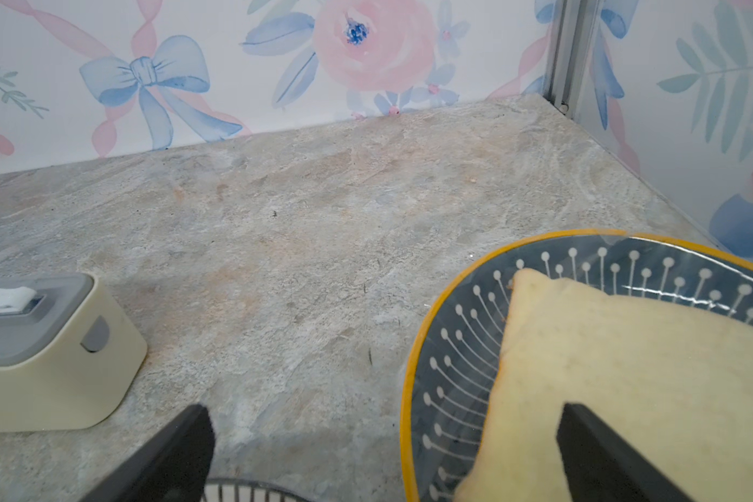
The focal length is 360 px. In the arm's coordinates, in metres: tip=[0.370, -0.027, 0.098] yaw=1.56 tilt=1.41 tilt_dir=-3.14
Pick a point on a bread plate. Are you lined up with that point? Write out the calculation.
Bread plate: at (458, 340)
Going straight down, the gripper lands at: (407, 496)
Offset right in the image ≈ 0.025 m
Offset up in the image ≈ 0.067 m
Image right, in the arm's axes = (cos(yaw), sin(yaw)) = (cos(1.56), sin(1.56)) = (0.011, 1.000)
Image up, in the arm's axes = (-sin(yaw), cos(yaw)) = (-1.000, 0.011)
Move = offset right × image right + offset up × image up = 0.025 × (0.011, 1.000) + 0.067 × (-1.000, 0.011) = (-0.067, 0.026) m
New position = tip + move = (0.370, -0.027) + (-0.067, 0.026) = (0.303, -0.001) m
Length of the move = √((-0.067)² + 0.026²) = 0.072 m
Lined up (within 0.02 m)? 0.072 ≥ 0.02, so no
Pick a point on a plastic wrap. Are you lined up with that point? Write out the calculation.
Plastic wrap: at (672, 293)
Going straight down, the gripper lands at: (407, 496)
Offset right in the image ≈ 0.145 m
Offset up in the image ≈ 0.092 m
Image right, in the arm's axes = (cos(yaw), sin(yaw)) = (cos(1.56), sin(1.56)) = (0.011, 1.000)
Image up, in the arm's axes = (-sin(yaw), cos(yaw)) = (-1.000, 0.011)
Move = offset right × image right + offset up × image up = 0.145 × (0.011, 1.000) + 0.092 × (-1.000, 0.011) = (-0.090, 0.146) m
New position = tip + move = (0.370, -0.027) + (-0.090, 0.146) = (0.280, 0.119) m
Length of the move = √((-0.090)² + 0.146²) = 0.172 m
Lined up (within 0.02 m)? 0.172 ≥ 0.02, so no
